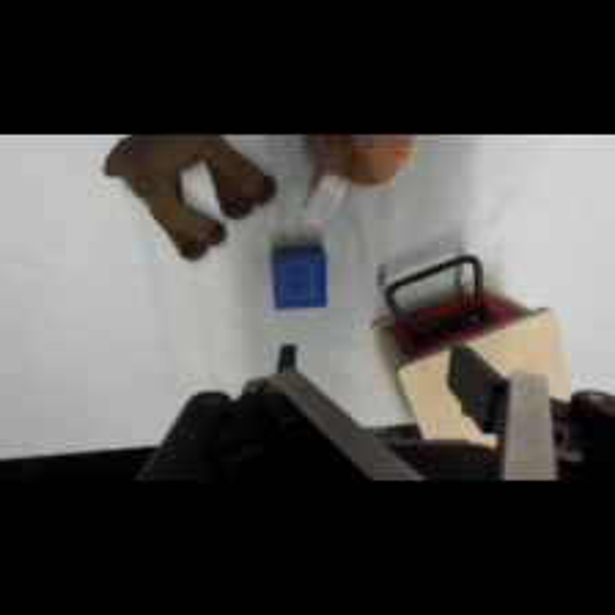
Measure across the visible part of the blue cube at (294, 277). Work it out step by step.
Actual size ≈ 5.4 cm
Opposite edges: (273, 277), (325, 277)
Size in the image = 325 - 273 = 52 px
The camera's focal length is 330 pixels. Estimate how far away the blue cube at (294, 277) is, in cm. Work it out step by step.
Distance from the camera = focal length · actual size / size in the image = 330 · 5.4 / 52 = 34.3 cm
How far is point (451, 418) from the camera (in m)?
0.350
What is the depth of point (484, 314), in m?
0.352
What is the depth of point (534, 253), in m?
0.401
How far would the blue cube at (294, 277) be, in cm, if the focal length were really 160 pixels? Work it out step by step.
Distance from the camera = focal length · actual size / size in the image = 160 · 5.4 / 52 = 16.6 cm
